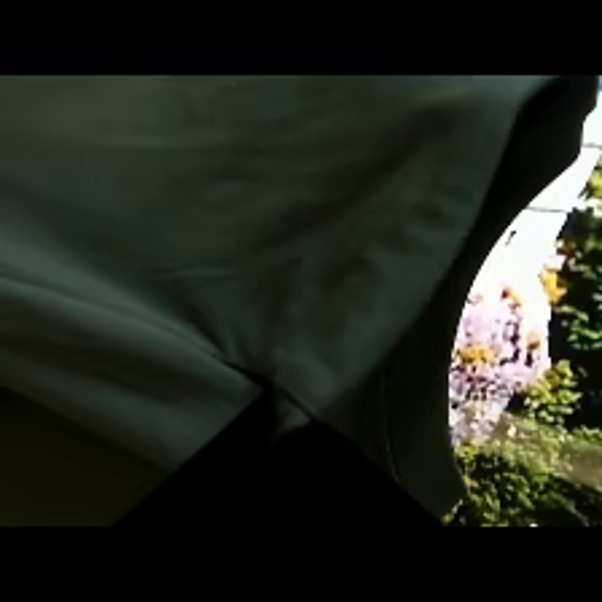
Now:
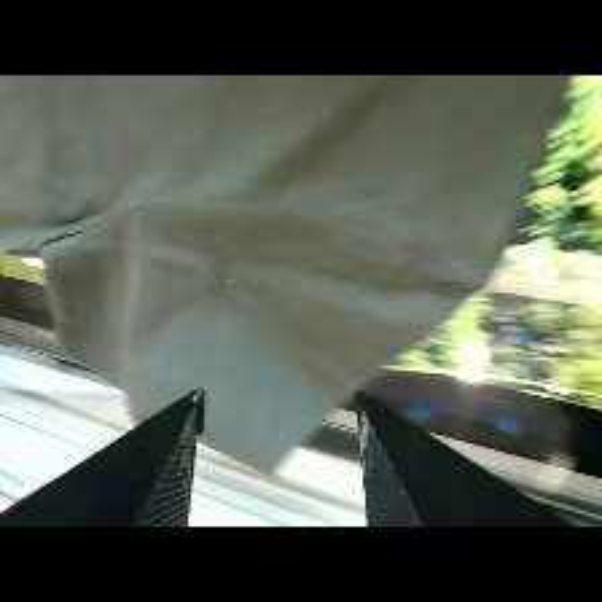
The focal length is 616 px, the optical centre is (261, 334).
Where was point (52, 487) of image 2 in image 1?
on the gripper
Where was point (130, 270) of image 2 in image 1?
out of view
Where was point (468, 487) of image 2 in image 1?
on the gripper
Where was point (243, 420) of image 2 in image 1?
out of view
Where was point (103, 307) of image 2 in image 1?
out of view
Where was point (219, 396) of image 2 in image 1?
out of view
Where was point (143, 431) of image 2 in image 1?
on the gripper
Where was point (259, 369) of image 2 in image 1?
out of view
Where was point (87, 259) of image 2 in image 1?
out of view
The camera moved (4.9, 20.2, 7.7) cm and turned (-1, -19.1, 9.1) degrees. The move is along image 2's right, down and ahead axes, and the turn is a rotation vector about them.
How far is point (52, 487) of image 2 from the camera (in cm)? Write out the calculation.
Same point in image 1: it moves with the camera, so can't triangulate
Depth by eye ≈ 10.9 cm
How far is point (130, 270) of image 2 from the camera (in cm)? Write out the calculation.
Same point in image 1: out of view, so can't triangulate
Depth by eye ≈ 32.7 cm
